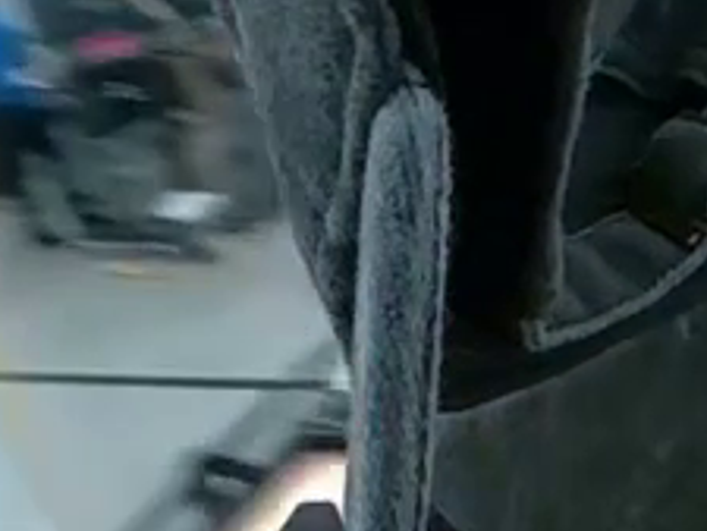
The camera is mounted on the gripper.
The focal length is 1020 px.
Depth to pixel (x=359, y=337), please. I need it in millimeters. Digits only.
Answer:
80
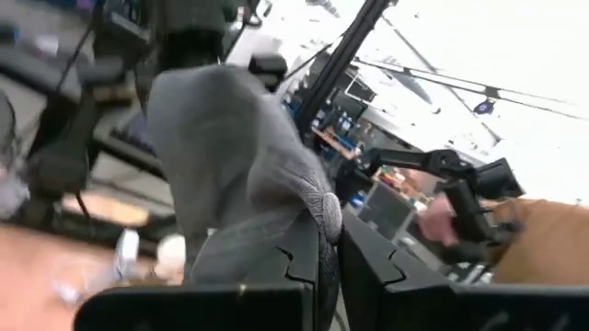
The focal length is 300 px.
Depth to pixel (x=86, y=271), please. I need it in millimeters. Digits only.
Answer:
537
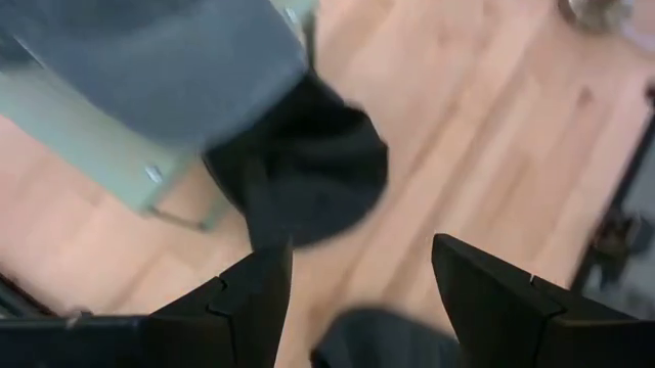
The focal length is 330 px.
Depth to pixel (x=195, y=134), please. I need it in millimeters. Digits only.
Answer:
216
